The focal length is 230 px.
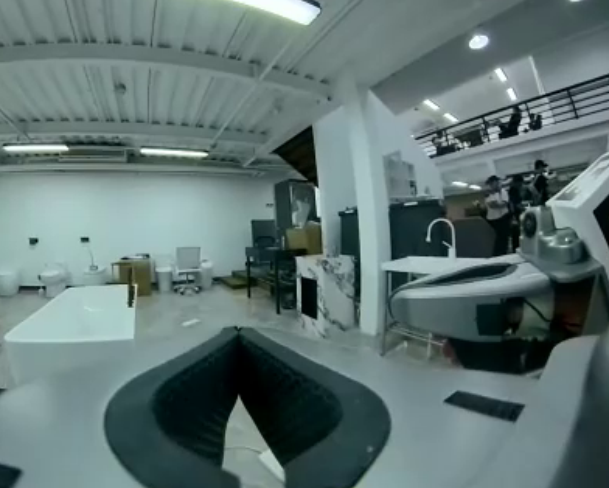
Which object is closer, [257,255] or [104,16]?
[104,16]

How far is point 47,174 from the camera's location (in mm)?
2690

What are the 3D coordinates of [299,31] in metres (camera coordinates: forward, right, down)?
(1.575, 0.072, -1.777)

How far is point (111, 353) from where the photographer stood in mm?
879

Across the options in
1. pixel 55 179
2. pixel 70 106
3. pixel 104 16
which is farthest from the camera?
pixel 55 179

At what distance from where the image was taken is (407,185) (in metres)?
4.09

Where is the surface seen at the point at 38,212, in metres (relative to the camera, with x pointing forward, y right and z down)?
(2.638, -5.012, -0.474)

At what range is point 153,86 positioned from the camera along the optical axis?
6.448 ft

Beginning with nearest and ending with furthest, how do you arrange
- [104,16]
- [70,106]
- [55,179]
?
[104,16], [70,106], [55,179]

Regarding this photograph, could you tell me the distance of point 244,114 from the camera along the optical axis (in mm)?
3137

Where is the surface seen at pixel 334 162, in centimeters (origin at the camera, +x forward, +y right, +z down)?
(327.8, 45.9, -113.3)

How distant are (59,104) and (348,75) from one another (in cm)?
369.7

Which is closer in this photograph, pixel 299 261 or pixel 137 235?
pixel 299 261

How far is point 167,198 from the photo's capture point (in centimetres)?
431.8

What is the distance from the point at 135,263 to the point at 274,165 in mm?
3665

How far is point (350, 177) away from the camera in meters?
3.30

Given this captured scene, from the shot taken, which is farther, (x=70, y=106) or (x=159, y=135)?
(x=159, y=135)

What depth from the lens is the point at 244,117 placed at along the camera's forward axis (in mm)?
3222

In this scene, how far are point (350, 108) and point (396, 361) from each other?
2.51 m

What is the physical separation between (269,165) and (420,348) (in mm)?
4557

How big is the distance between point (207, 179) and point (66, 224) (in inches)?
126.85

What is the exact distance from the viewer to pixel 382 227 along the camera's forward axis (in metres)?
2.49

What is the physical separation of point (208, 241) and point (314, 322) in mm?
3417
